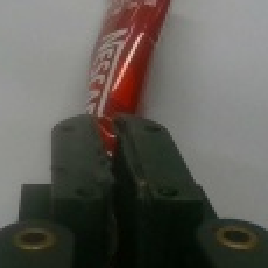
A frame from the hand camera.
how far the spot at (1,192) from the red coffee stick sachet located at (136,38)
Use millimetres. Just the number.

55

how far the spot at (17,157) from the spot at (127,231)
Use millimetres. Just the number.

66

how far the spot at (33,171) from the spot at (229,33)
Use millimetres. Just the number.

81

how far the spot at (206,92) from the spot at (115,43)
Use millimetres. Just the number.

34

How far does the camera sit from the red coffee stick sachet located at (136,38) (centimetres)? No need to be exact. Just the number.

14

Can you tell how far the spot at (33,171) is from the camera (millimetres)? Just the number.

137

